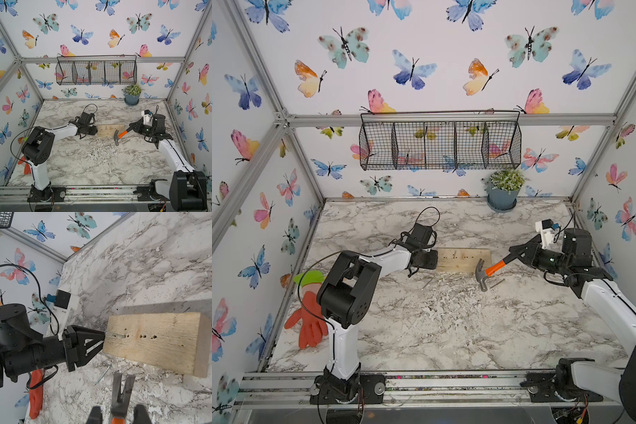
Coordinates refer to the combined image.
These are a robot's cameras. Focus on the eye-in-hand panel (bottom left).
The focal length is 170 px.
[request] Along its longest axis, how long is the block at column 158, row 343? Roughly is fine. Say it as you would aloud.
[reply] Nineteen centimetres
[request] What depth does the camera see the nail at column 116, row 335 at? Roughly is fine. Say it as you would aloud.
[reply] Thirty-four centimetres
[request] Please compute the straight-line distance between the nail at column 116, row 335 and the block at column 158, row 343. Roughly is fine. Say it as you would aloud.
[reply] Ten centimetres
